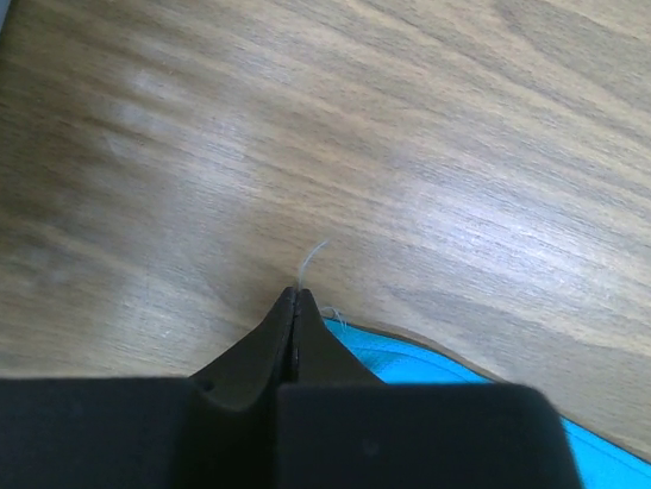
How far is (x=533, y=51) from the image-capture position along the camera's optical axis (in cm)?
14.1

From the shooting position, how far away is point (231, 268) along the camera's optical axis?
149 millimetres

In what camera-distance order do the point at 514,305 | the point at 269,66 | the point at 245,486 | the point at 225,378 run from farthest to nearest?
the point at 514,305 → the point at 269,66 → the point at 225,378 → the point at 245,486

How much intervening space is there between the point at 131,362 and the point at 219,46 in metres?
0.105

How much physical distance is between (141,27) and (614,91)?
0.145 m

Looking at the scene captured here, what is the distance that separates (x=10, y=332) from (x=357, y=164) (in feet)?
0.411

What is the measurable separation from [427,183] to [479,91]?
32 millimetres

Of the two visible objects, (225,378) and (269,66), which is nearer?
(225,378)

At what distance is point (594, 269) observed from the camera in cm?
15.7

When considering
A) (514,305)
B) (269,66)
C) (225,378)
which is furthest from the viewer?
(514,305)

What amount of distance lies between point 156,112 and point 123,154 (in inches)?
0.64

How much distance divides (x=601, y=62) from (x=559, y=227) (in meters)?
0.052

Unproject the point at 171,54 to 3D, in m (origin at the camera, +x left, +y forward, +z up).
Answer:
(0.045, 0.135, 0.056)

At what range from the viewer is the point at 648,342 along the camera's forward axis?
0.164 metres

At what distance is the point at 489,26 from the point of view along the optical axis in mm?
138

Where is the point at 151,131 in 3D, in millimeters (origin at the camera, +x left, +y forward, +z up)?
(52, 139, 34)

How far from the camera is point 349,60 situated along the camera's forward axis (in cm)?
13.8

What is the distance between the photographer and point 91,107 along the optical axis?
136 millimetres

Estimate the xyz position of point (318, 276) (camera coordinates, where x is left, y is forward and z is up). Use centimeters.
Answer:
(0.2, 15.1, -1.0)

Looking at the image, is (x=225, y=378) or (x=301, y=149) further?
(x=301, y=149)

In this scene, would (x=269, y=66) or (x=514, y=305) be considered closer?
(x=269, y=66)

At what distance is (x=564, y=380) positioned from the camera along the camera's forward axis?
165 millimetres

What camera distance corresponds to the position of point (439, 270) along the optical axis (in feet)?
0.504
